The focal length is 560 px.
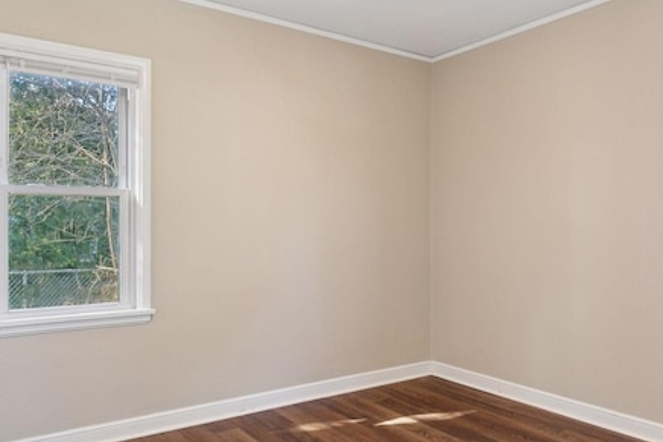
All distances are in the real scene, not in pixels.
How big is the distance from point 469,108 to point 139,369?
2.93 meters

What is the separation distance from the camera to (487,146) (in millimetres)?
4061

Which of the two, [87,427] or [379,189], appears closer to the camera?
[87,427]

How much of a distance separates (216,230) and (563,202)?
87.1 inches

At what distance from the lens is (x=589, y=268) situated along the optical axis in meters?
3.41

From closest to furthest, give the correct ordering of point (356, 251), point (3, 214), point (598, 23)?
point (3, 214) < point (598, 23) < point (356, 251)

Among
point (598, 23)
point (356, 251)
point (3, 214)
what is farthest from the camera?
point (356, 251)

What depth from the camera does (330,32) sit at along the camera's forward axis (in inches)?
156

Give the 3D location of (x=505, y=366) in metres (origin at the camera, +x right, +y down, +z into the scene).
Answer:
(1.24, 1.04, 3.90)

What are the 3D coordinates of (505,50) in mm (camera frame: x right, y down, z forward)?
(1223, -1193, 3945)

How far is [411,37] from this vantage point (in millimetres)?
4054

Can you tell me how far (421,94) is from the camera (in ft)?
14.7

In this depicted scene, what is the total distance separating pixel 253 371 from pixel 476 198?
80.2 inches

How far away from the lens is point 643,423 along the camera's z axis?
10.1 feet

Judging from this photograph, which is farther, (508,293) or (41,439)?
(508,293)

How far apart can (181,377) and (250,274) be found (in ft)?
2.49

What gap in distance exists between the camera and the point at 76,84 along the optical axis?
10.2 ft

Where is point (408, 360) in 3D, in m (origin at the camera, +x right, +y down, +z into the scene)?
(0.61, 1.11, 4.36)

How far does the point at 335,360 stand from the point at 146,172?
185 cm

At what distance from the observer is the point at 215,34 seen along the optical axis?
138 inches

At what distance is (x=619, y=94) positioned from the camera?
3.27m

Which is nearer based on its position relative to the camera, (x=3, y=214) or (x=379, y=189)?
(x=3, y=214)

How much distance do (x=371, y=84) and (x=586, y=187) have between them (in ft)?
5.55
